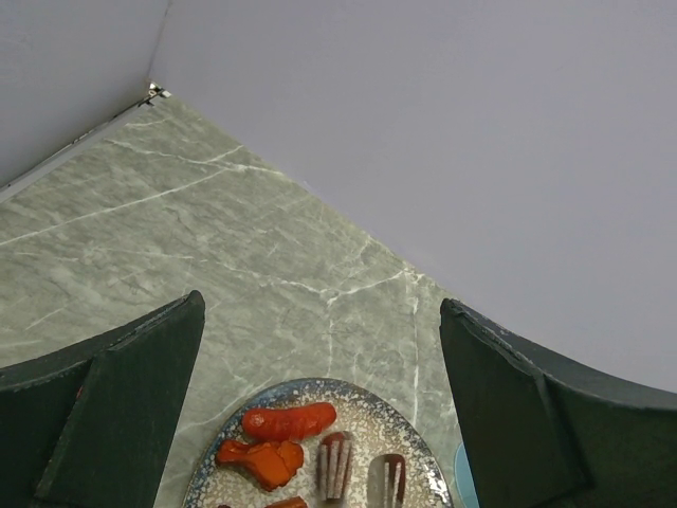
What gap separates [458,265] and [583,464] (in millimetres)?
585

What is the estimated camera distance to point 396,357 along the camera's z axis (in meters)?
0.520

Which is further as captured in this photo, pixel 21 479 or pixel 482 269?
pixel 482 269

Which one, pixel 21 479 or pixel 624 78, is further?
pixel 624 78

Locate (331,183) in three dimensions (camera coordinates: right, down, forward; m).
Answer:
(-0.008, -0.105, 0.597)

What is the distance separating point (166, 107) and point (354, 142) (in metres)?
0.253

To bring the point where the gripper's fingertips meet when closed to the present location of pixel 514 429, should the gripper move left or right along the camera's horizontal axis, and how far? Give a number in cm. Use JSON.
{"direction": "right", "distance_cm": 4.4}

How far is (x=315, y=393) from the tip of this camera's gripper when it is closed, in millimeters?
288

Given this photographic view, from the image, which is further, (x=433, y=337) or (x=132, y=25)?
(x=433, y=337)

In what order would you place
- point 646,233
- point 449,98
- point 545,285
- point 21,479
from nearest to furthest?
point 21,479 → point 449,98 → point 646,233 → point 545,285

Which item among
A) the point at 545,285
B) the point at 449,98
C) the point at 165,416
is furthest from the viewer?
the point at 545,285

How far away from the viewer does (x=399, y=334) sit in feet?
1.785

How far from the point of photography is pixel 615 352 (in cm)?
65.8

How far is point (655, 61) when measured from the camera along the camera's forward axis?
1.350ft

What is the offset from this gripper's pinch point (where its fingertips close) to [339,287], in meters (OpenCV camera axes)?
(0.008, 0.022, 0.383)

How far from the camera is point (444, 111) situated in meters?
0.497

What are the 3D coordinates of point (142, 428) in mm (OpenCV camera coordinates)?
(-49, 43, 104)

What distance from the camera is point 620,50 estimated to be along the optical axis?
1.354ft

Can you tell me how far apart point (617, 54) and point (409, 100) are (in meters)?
0.214

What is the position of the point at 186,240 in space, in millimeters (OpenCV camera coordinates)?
(-163, -17, 447)

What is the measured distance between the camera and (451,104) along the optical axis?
490 millimetres

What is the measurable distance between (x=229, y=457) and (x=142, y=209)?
0.879ft

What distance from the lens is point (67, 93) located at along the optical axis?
1.404ft

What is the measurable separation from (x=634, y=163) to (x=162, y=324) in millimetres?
549

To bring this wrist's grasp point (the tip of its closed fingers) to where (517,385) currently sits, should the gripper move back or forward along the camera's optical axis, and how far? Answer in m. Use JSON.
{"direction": "back", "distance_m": 0.064}

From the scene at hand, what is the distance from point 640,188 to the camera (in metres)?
0.491

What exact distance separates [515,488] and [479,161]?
0.491 metres
